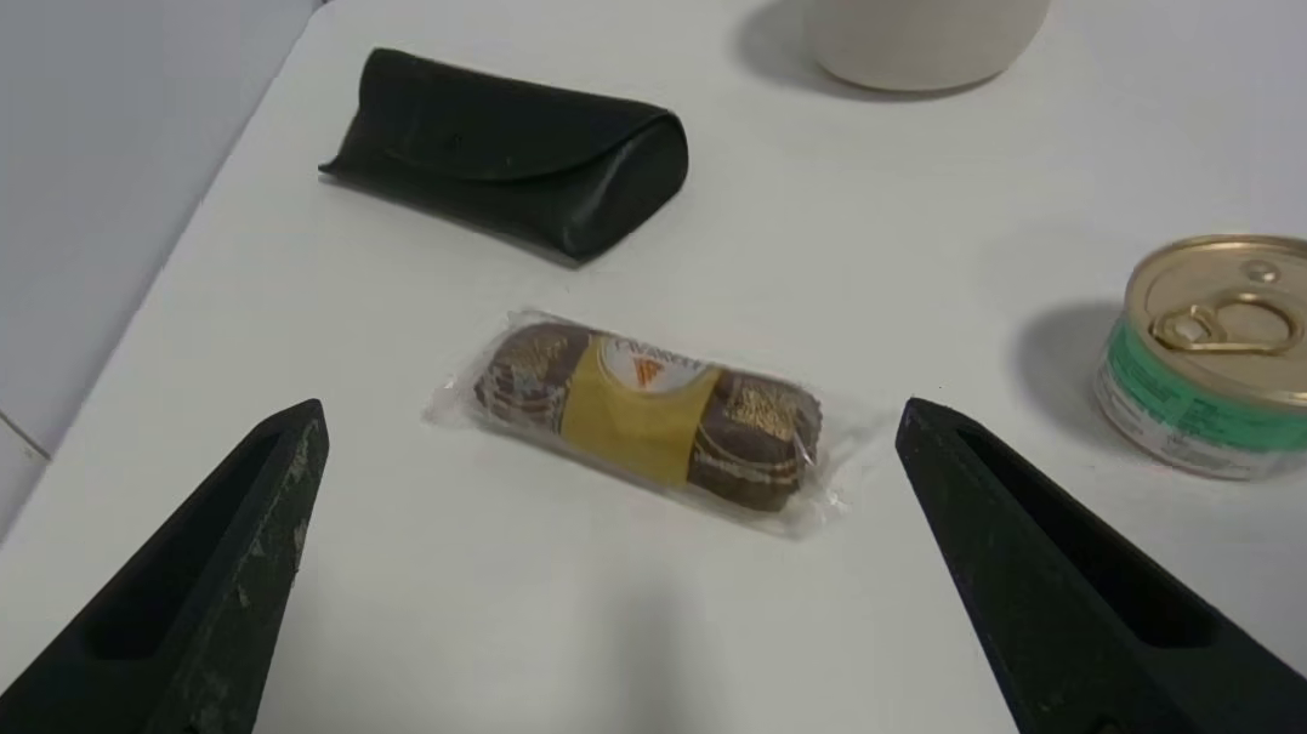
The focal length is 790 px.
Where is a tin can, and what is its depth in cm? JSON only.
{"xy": [1211, 377], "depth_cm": 20.0}
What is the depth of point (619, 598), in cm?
23.1
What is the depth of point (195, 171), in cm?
41.1
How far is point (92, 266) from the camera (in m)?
0.339
